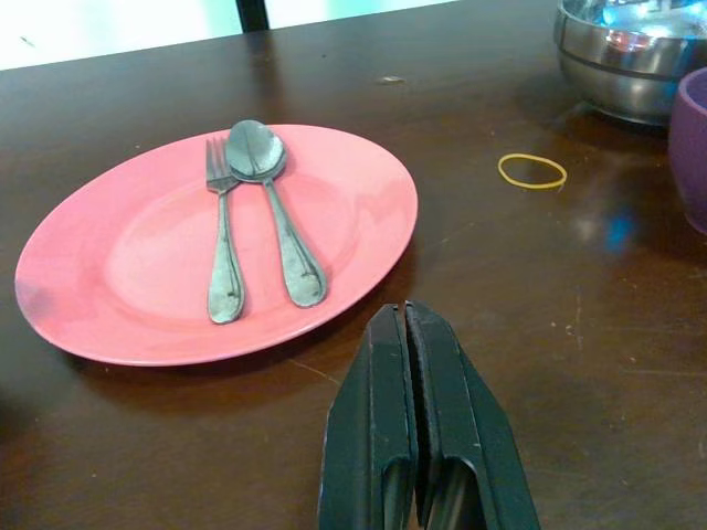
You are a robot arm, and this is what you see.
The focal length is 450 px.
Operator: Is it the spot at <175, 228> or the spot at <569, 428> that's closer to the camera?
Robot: The spot at <569, 428>
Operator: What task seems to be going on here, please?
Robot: Possibly handling or clearing tableware
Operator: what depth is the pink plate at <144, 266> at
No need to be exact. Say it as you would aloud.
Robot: Twenty-five centimetres
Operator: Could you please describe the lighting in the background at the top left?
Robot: Very bright and overexposed
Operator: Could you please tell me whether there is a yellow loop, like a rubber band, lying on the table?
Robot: Yes, there is.
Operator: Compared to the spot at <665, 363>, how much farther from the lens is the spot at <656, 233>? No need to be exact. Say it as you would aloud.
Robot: Six centimetres
